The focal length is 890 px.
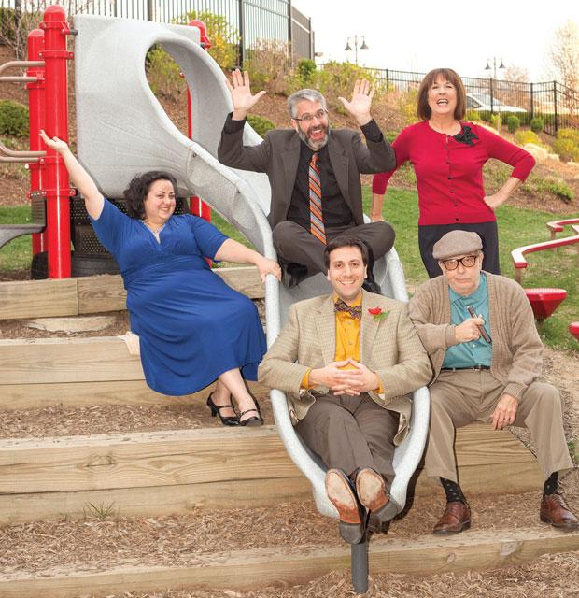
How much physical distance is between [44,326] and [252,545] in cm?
255

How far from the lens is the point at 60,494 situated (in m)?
3.75

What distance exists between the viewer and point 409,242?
10.2 m

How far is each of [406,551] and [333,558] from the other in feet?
0.95

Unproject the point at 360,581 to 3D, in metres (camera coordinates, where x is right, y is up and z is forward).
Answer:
(0.26, -1.03, 3.23)

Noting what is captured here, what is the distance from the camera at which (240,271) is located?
19.8 feet

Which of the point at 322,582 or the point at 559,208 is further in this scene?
the point at 559,208

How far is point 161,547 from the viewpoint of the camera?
3.54 metres

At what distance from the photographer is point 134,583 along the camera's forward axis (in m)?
3.30

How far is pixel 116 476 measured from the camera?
3770 millimetres

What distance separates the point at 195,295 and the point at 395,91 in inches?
746

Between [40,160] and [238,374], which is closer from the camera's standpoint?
[238,374]

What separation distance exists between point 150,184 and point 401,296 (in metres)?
1.43

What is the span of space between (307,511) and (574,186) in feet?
52.8

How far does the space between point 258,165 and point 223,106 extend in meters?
2.30

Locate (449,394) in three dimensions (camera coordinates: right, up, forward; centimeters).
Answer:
(68, -40, 374)

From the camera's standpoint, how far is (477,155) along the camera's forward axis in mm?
4488

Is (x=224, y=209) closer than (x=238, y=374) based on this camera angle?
No

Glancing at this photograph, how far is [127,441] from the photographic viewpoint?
3787 millimetres

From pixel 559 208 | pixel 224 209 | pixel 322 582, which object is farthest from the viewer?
pixel 559 208

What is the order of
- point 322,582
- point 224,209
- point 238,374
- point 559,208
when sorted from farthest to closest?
1. point 559,208
2. point 224,209
3. point 238,374
4. point 322,582

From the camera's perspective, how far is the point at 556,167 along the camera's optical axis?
20.2 m

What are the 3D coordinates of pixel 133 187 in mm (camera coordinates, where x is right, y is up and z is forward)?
(-809, 577, 4578)
